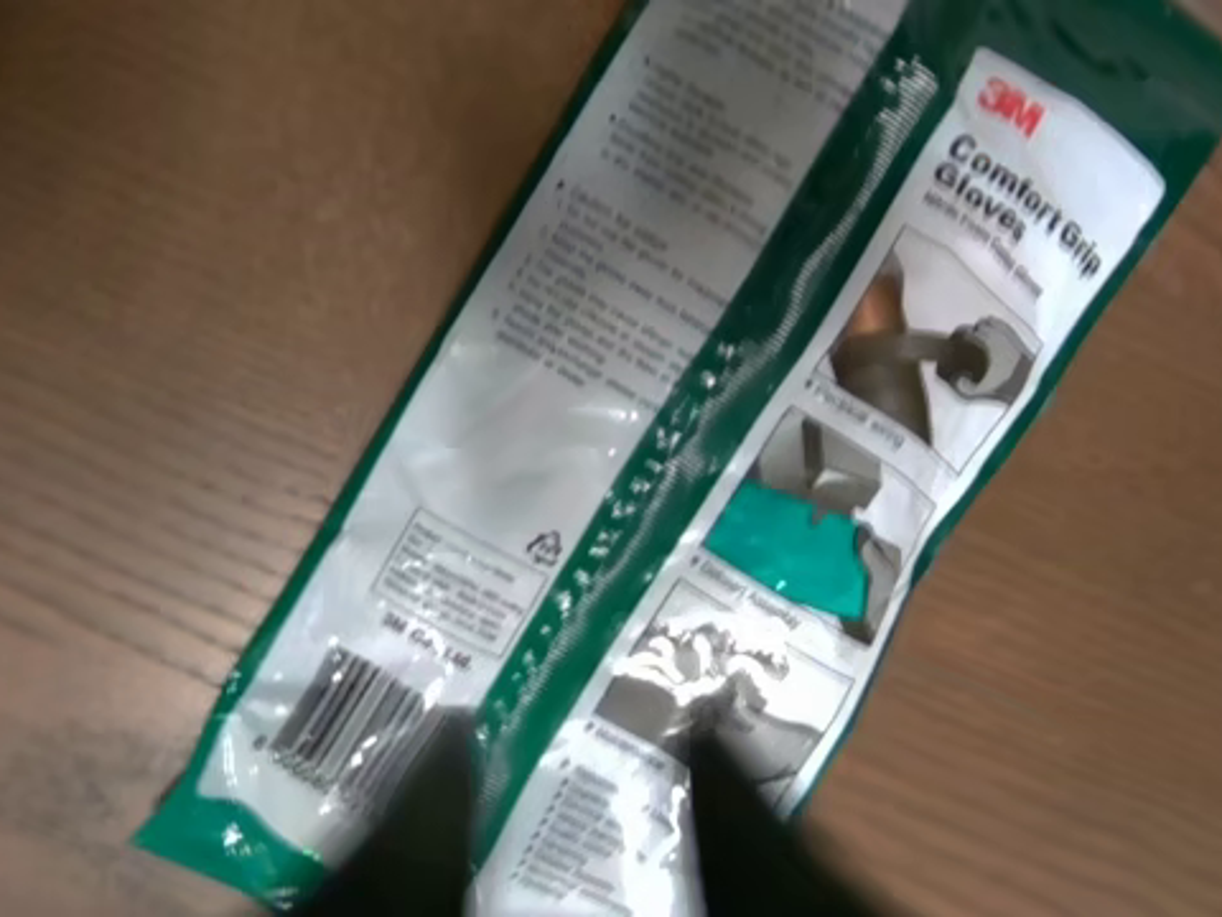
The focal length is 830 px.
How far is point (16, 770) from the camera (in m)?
0.197
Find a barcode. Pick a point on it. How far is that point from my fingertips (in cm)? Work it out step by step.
Where the fingertips would meet: pixel (566, 752), depth ≈ 9.5 cm
Barcode: pixel (350, 739), depth ≈ 19.2 cm
Forward = object depth - fingertip depth = 19.2 - 9.5 = 9.7 cm
Right of the fingertips ≈ -5.1 cm
Down from the fingertips ≈ 3.2 cm
Total distance = sqrt(forward^2 + right^2 + down^2) = sqrt(9.7^2 + (-5.1)^2 + 3.2^2) = 11.4 cm
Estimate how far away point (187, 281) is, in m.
0.189
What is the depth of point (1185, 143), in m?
0.196
